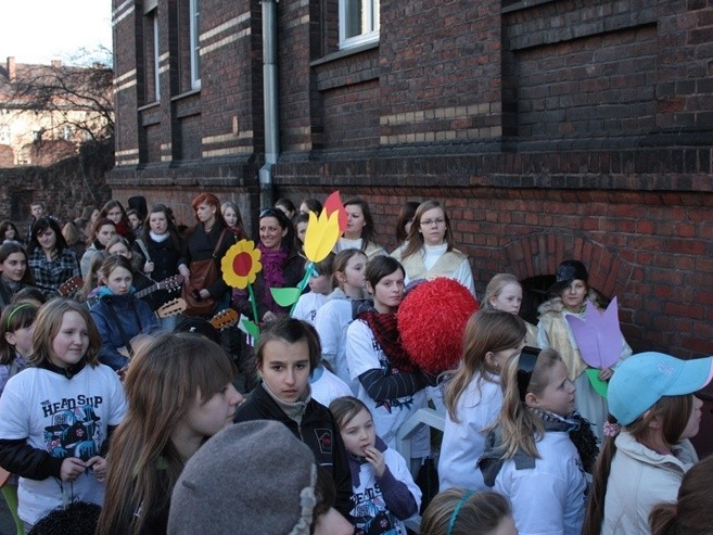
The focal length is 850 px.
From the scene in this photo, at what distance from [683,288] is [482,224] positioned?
1880 mm

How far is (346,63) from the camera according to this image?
28.0 feet

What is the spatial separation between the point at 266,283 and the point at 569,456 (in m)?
3.94

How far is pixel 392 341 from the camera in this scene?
4264 millimetres

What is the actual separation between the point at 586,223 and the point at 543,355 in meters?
2.21

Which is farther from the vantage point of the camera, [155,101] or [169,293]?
[155,101]

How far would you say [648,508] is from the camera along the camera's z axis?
2.65m

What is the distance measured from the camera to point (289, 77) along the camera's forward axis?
977cm

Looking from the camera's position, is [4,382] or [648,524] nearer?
[648,524]

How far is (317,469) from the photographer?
5.80ft

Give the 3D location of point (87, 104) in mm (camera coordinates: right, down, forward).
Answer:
(-8586, -5192, 27227)

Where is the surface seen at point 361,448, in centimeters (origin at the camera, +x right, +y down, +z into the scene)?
(2, 72, 338)

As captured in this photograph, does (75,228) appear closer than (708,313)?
No

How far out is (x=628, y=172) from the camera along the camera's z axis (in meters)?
4.82

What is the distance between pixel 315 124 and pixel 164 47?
18.3ft

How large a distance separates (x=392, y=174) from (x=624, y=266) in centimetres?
266

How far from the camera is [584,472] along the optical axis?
3.30m

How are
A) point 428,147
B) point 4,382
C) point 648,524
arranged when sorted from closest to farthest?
point 648,524
point 4,382
point 428,147

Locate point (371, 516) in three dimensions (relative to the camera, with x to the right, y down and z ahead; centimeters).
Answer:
(6, 99, 335)

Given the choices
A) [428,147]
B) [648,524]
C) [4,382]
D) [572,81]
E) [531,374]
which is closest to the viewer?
[648,524]

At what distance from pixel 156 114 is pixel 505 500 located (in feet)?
42.7

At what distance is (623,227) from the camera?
5.00m

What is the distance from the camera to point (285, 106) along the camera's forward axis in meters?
9.87
